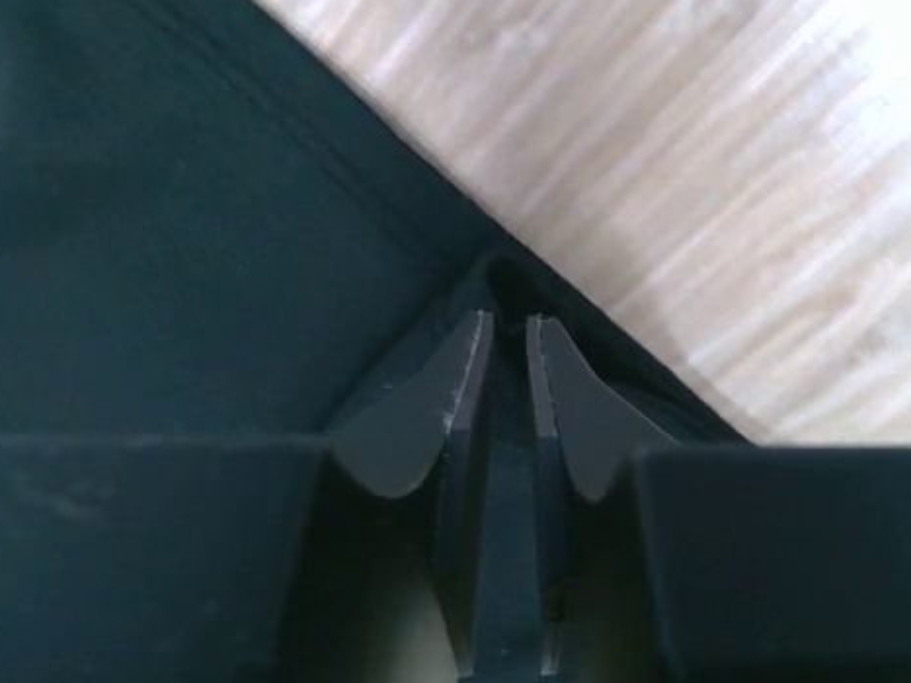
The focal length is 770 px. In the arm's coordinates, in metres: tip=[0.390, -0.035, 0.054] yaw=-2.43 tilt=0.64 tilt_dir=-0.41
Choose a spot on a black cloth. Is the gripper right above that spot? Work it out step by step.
Black cloth: at (147, 207)
Going straight down, the gripper lands at: (555, 277)
Offset right in the image ≈ -0.112 m
Offset up in the image ≈ 0.009 m
Image right, in the arm's axes = (cos(yaw), sin(yaw)) = (cos(-2.43), sin(-2.43)) = (-0.757, -0.653)
Image up, in the arm's axes = (-sin(yaw), cos(yaw)) = (0.653, -0.757)
Move = offset right * image right + offset up * image up = -0.112 * (-0.757, -0.653) + 0.009 * (0.653, -0.757) = (0.091, 0.066) m
New position = tip + move = (0.390, -0.035) + (0.091, 0.066) = (0.481, 0.031) m
Distance to move = sqrt(0.091^2 + 0.066^2) = 0.112 m
Lined up (within 0.02 m)? 0.112 >= 0.02, so no
